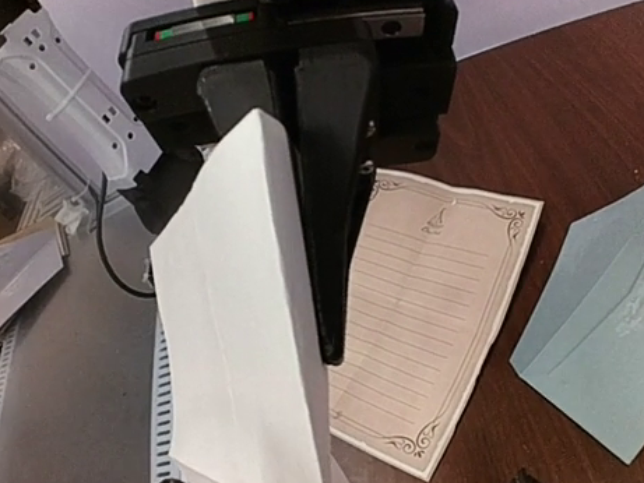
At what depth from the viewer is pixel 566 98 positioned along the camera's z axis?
0.468m

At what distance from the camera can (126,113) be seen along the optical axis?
16.18 inches

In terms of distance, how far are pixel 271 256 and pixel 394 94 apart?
0.272 ft

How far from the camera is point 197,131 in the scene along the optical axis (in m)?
0.158

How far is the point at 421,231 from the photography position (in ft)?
1.444

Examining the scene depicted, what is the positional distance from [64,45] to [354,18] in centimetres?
35.9

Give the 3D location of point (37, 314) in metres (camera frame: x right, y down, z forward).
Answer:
(-0.457, 0.114, 0.660)

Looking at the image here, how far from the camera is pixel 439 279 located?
0.406 metres

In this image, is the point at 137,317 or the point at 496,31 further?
the point at 496,31

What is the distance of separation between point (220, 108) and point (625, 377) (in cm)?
33.3

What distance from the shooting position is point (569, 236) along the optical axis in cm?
33.0

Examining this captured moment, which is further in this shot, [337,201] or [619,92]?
[619,92]

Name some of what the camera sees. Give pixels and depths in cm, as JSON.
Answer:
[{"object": "envelope", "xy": [640, 307], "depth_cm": 31.3}]

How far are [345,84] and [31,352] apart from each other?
2.301 ft

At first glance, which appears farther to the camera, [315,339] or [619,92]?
[619,92]

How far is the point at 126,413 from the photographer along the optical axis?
470 mm

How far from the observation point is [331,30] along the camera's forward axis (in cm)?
11.9

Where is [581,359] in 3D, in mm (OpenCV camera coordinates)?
(196, 89, 314)
